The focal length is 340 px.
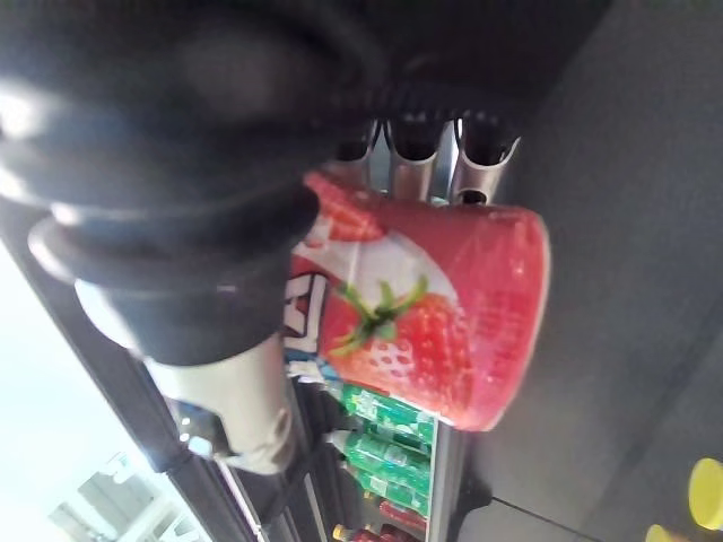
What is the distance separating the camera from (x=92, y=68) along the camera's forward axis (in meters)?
0.037

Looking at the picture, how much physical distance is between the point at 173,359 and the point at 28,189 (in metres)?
0.033

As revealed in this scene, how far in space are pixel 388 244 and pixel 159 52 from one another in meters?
0.059

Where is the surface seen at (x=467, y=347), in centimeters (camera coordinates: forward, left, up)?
(8.7, -2.9, -1.6)

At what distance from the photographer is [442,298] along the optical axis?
0.081 meters

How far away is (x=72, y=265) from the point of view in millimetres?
51

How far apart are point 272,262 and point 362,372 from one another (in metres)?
0.043

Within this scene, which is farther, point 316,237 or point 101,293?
point 316,237

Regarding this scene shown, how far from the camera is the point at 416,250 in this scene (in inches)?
3.26

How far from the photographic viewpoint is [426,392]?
0.299 feet

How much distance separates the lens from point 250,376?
6.9 centimetres

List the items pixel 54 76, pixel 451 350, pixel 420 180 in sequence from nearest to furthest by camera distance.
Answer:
pixel 54 76 < pixel 451 350 < pixel 420 180

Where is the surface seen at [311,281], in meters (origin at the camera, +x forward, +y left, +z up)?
(0.089, 0.011, 0.001)

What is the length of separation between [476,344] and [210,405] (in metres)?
0.063

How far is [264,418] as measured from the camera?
0.076 m

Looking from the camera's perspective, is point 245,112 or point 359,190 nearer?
point 245,112

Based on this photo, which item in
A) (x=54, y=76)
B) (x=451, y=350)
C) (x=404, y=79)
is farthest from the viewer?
(x=451, y=350)

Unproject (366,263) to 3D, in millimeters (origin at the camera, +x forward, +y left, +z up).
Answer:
(86, -4, 5)

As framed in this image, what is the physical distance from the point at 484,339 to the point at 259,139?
6.9cm

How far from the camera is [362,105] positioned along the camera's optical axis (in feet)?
0.200

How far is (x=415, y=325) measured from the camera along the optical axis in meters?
0.084

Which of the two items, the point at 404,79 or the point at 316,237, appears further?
the point at 316,237
